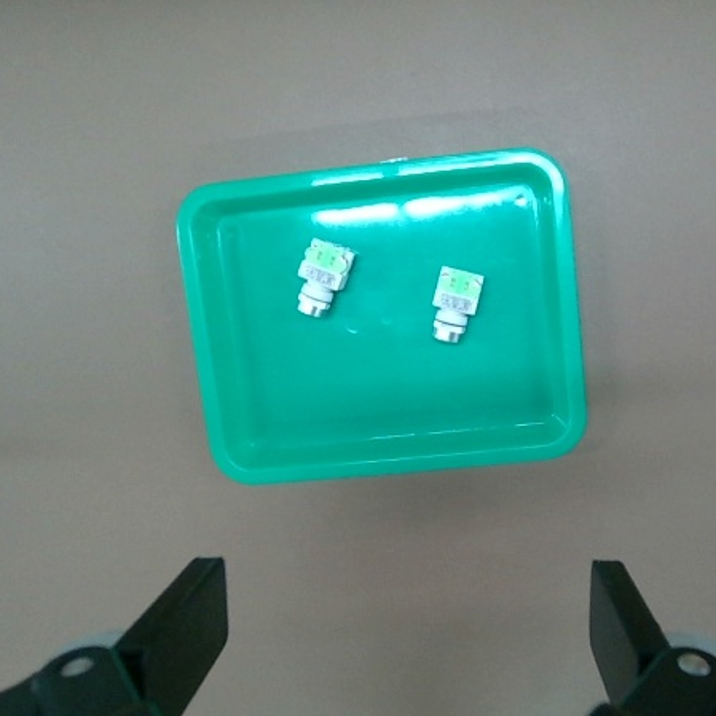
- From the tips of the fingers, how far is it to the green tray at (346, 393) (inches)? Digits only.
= 16.1
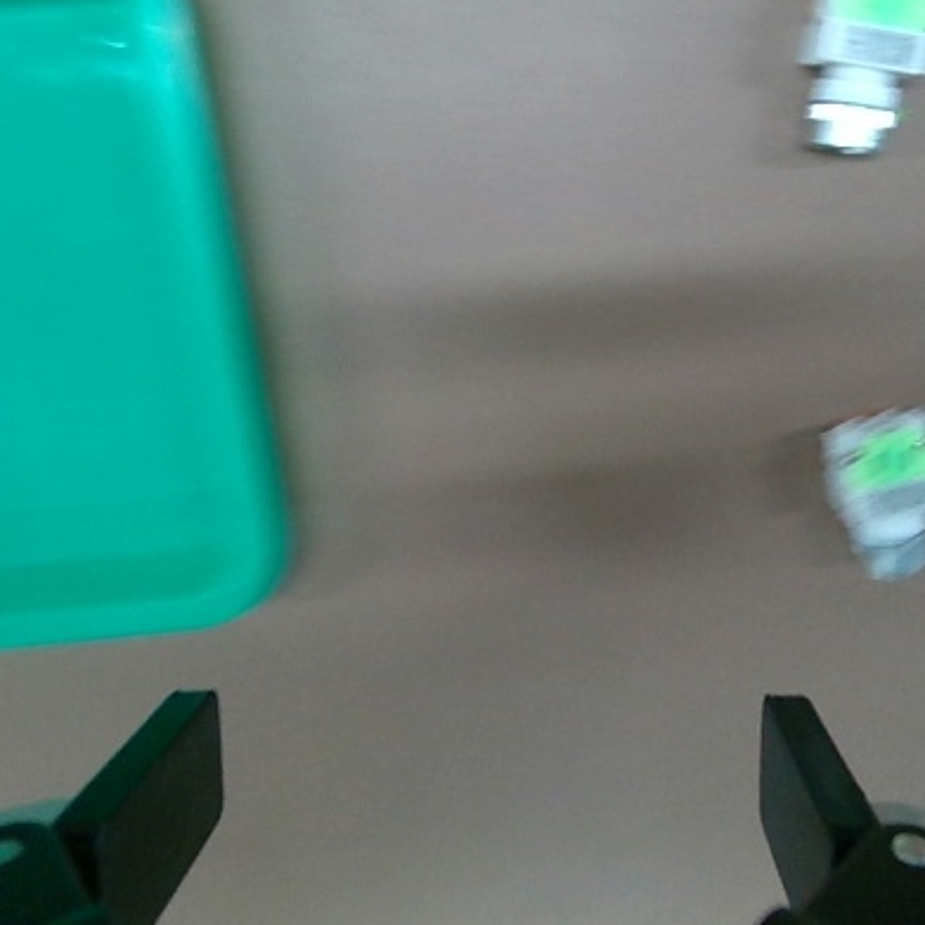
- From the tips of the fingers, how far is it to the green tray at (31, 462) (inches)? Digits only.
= 11.6
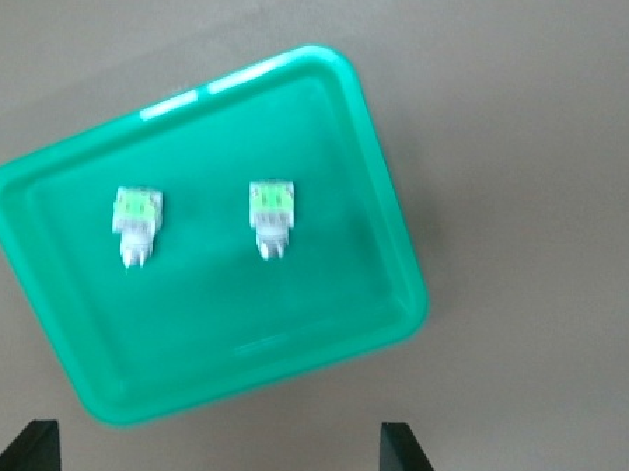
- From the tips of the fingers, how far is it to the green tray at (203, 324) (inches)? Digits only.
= 13.8
